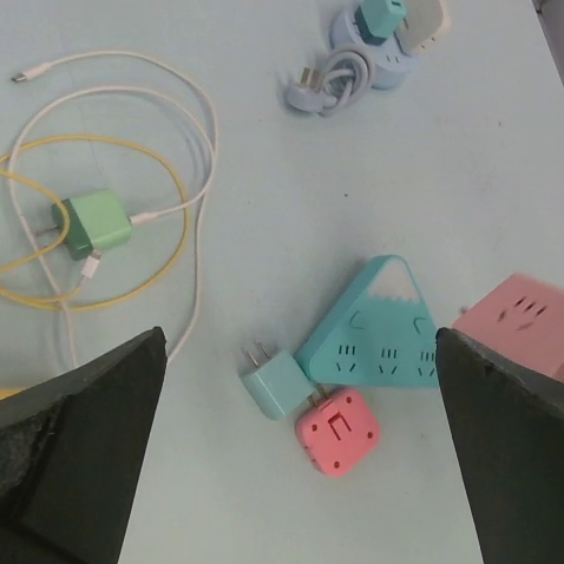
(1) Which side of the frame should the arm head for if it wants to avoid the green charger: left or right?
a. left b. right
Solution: b
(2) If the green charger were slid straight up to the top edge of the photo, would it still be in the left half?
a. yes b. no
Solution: a
